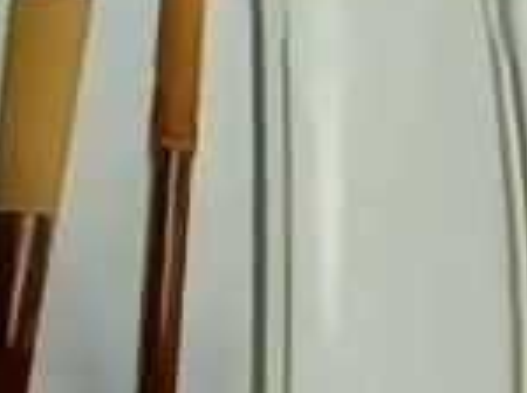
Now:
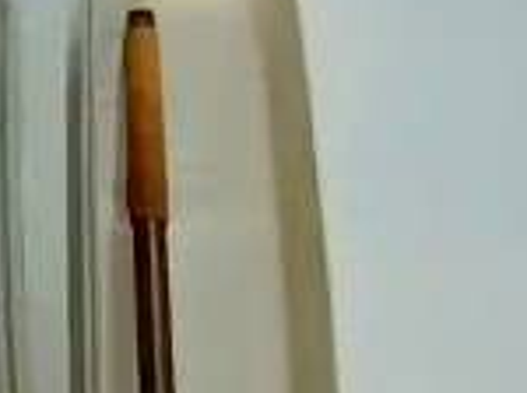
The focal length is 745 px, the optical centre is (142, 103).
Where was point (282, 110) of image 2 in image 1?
out of view
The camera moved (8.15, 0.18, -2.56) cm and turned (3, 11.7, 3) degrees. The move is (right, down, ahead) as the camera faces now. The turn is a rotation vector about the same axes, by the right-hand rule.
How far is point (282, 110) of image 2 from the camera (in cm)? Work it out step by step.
Match in image 1: out of view, so can't triangulate
Estimated depth ≈ 18.3 cm
